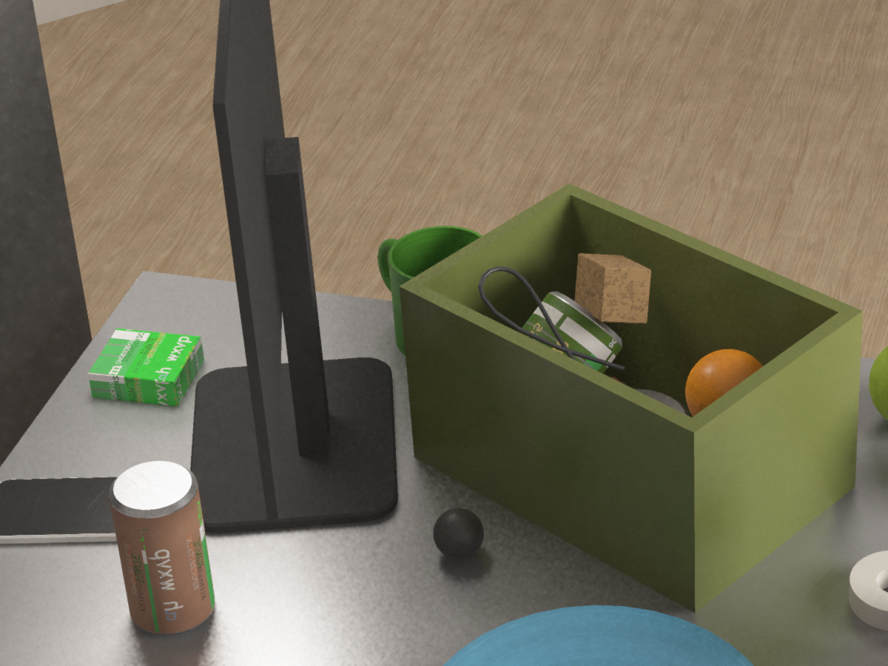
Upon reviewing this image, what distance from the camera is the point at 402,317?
76.23 inches

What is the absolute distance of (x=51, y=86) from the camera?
456.5cm

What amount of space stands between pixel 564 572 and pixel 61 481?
430mm

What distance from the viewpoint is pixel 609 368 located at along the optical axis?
6.843 ft

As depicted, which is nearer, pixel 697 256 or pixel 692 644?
pixel 692 644

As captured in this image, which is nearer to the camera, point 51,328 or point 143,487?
point 143,487

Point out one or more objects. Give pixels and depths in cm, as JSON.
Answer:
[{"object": "ball", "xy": [458, 533], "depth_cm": 188.0}, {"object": "monitor", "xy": [271, 282], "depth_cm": 185.9}]

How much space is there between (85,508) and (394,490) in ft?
0.825

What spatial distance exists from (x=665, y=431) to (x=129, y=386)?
54.6cm

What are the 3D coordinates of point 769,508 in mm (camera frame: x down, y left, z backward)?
(134, -248, -1859)

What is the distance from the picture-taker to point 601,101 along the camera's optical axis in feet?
14.397

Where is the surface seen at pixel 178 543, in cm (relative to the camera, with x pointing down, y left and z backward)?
(15.6, 19.6, -180.3)

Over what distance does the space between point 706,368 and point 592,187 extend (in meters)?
2.298

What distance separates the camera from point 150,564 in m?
1.808

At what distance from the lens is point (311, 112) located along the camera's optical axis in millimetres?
4421

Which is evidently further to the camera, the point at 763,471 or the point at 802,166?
the point at 802,166

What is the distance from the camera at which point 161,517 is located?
1784mm

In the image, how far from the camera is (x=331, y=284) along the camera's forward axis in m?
3.948
